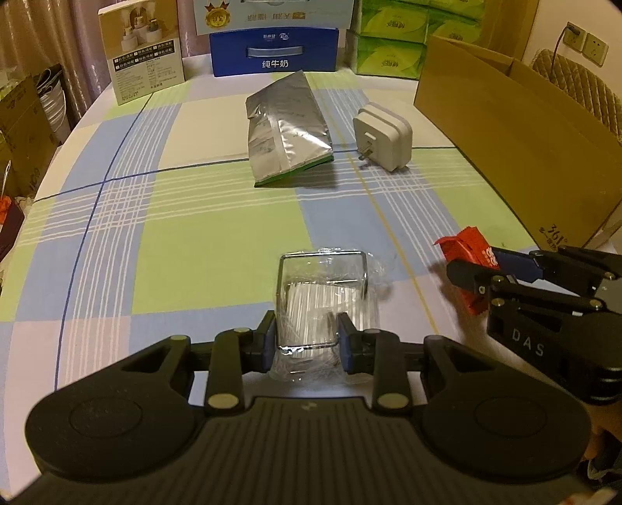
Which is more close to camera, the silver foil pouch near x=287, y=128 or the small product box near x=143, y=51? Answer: silver foil pouch
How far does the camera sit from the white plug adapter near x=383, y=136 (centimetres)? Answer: 25.8
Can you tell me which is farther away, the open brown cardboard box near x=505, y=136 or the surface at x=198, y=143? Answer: surface at x=198, y=143
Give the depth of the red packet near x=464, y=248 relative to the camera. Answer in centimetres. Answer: 17.7
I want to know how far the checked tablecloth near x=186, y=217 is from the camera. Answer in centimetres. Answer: 24.2
